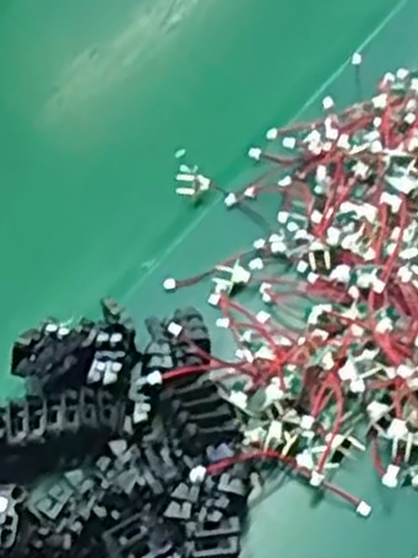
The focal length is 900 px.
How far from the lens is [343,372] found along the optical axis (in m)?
0.361

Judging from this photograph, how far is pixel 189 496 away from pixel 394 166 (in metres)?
0.179

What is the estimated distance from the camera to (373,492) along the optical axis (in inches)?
13.78

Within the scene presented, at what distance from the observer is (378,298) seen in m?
0.382

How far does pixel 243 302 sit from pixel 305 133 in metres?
0.099

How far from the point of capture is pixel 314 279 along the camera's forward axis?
415mm

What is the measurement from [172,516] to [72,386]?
6.7 cm

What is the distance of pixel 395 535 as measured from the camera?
13.31 inches

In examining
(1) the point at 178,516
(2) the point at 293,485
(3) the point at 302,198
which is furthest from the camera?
(3) the point at 302,198

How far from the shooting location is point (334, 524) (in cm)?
34.4

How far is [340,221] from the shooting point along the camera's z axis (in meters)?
0.415

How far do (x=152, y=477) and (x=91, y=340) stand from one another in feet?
0.221

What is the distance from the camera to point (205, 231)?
44.3 cm

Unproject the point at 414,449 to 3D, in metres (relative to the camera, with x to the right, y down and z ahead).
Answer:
(0.081, 0.067, 0.350)

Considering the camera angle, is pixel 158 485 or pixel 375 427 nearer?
pixel 158 485

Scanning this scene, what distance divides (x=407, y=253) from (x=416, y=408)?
6.5 centimetres

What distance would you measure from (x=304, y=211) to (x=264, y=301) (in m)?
0.052

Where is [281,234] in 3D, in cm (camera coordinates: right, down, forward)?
(3.4, -2.0, 43.2)

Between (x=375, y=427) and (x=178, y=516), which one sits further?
(x=375, y=427)

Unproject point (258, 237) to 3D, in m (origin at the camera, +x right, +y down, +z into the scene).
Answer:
(0.023, -0.019, 0.436)

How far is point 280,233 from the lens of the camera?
0.432m

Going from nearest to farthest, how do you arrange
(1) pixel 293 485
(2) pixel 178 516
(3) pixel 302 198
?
(2) pixel 178 516, (1) pixel 293 485, (3) pixel 302 198
